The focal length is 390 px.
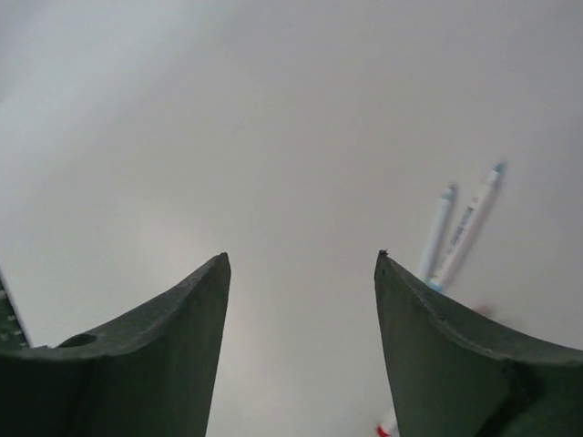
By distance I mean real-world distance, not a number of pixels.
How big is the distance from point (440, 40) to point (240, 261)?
0.258 m

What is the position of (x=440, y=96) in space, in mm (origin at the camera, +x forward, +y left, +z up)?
(320, -124, 101)

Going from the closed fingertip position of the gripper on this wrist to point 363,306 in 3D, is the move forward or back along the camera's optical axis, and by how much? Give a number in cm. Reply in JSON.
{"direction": "forward", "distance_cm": 17.1}

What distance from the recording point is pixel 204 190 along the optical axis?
1.236 ft

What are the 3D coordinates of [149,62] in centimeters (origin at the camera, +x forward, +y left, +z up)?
(41.3, 14.7, 16.3)

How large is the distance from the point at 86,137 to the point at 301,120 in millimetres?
240

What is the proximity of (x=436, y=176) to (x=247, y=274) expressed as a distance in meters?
0.183

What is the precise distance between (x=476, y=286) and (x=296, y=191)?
0.166 metres

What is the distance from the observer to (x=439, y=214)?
0.309 metres

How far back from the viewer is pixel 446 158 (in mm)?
313

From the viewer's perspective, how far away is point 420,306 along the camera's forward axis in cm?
9.3

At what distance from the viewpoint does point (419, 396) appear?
0.092 metres

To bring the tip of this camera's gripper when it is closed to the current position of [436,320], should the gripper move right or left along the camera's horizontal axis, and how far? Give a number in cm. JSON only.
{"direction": "right", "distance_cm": 2.8}

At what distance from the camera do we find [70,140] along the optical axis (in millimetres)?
434

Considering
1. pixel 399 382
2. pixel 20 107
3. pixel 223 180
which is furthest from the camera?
pixel 20 107

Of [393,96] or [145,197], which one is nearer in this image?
[393,96]

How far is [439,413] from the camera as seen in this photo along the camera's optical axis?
78mm

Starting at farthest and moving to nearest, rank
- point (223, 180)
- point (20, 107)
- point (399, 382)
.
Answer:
point (20, 107) > point (223, 180) > point (399, 382)

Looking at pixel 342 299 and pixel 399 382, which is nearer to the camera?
pixel 399 382

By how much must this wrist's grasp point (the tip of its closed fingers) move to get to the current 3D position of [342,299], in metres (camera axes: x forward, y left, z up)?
(0.177, -0.039, -0.050)

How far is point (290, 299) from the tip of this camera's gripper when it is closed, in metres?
0.198

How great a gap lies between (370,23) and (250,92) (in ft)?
0.410

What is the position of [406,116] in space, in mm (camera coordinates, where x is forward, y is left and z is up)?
(326, -97, 85)

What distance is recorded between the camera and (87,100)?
433mm

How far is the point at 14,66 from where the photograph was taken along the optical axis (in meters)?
0.473

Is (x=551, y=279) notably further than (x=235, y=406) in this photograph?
No

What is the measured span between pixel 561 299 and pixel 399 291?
0.241 meters
